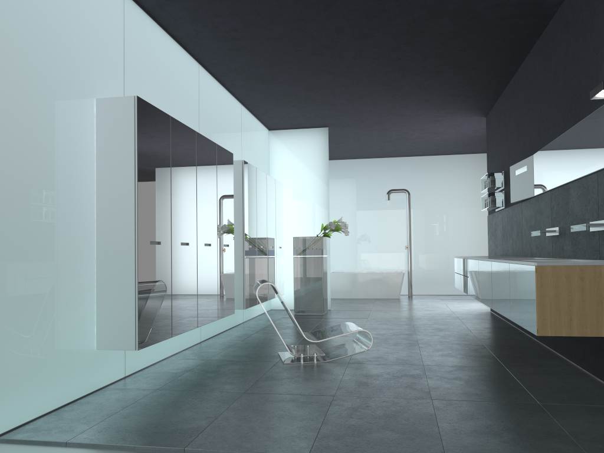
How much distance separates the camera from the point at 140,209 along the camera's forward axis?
15.0ft

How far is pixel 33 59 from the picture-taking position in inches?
151

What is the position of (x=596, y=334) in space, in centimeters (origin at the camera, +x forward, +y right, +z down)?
(389, 219, 72)

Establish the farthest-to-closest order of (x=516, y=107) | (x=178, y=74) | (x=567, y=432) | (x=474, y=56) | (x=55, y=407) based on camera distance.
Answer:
(x=516, y=107), (x=474, y=56), (x=178, y=74), (x=55, y=407), (x=567, y=432)

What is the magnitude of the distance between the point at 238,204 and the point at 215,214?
129 centimetres

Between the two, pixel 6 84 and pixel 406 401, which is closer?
pixel 6 84

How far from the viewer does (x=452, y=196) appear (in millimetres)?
14055

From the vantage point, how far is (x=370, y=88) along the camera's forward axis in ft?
27.4

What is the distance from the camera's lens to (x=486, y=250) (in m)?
13.9

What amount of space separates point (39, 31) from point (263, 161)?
6728mm

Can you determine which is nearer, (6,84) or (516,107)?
(6,84)

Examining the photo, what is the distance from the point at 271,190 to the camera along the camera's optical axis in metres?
9.43

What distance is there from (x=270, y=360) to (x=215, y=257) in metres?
1.49

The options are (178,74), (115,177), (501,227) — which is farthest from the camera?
(501,227)

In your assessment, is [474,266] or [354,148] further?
[354,148]

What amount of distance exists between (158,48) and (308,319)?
5247mm

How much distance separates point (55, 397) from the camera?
4.02 meters

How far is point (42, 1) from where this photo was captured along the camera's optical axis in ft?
13.0

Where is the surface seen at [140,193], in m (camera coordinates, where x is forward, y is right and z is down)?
(4.58, -1.42, -0.39)

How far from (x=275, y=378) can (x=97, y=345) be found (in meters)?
1.63

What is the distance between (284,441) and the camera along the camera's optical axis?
328 centimetres

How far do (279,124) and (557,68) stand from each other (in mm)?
5831

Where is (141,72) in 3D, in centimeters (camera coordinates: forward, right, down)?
(550, -168, -174)
